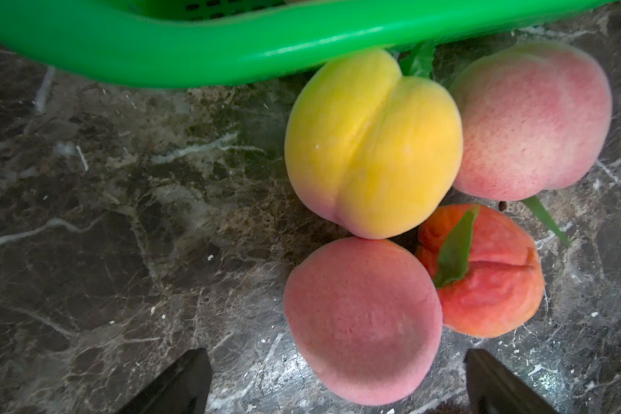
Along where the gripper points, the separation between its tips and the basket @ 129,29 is 0.01m.
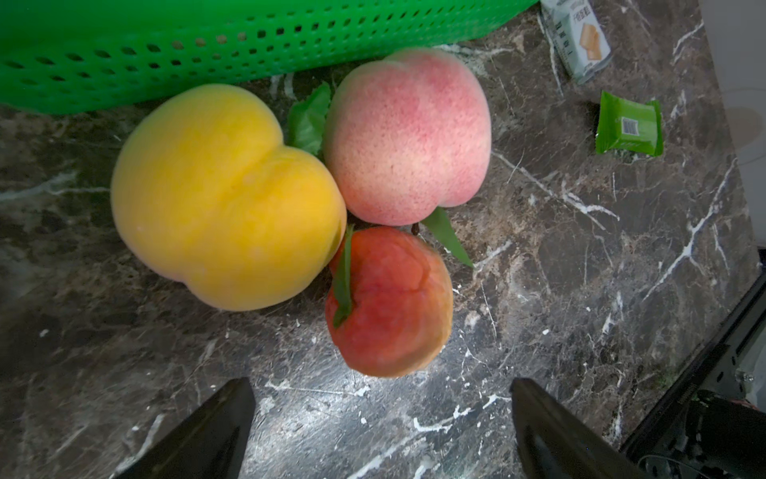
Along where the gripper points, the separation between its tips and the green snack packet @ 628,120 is 0.21m.
